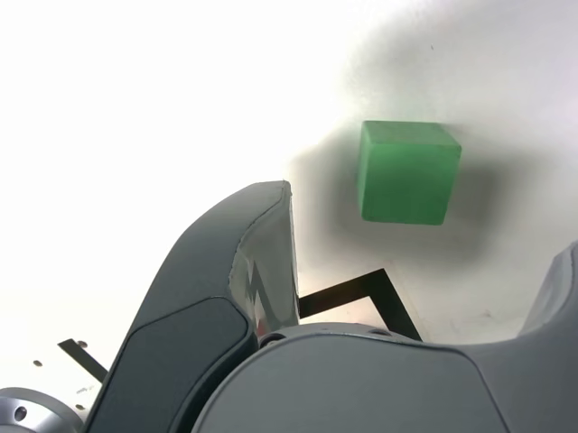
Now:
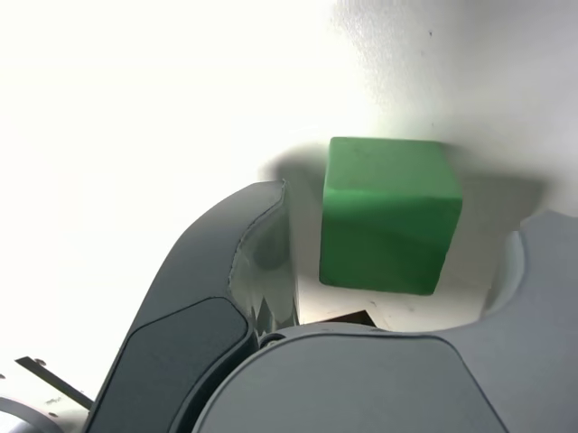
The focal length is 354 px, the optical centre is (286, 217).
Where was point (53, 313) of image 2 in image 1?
[108, 290]
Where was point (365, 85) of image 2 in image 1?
[388, 84]
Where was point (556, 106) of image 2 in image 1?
[517, 98]
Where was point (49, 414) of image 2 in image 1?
[76, 407]
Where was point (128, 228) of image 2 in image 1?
[193, 202]
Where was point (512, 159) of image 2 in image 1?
[490, 136]
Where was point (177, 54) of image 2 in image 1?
[255, 62]
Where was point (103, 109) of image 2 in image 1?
[191, 103]
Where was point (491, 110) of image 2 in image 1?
[474, 101]
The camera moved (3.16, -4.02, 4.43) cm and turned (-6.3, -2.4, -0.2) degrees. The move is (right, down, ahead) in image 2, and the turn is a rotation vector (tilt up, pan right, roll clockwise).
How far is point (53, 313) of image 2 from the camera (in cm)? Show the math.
Match in image 1: (108, 290)
Lens distortion: small
Without the rotation = (108, 290) rotated by (6.3, 2.4, 0.2) degrees = (129, 249)
Parallax in x = 129 − 53 = 76 px
Pixels from centre = 129 − 286 = -157 px
Depth = (focal length × move right − pixels from centre × move ahead) / parallax = (354 × 3.16 − (-157) × 4.43) / 76 = (1118.64 − (-695.51)) / 76 = 1814.15 / 76 = 23.9 cm
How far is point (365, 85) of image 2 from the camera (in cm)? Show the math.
Match in image 1: (388, 84)
Lens distortion: small
Without the rotation = (388, 84) rotated by (6.3, 2.4, 0.2) degrees = (410, 36)
Parallax in y = 36 − 85 = -49 px
Pixels from centre = 36 − 217 = -181 px
Depth = (focal length × move down − pixels from centre × move ahead) / parallax = (354 × (-4.02) − (-181) × 4.43) / (-49) = (-1423.08 − (-801.83)) / (-49) = -621.25 / (-49) = 12.7 cm
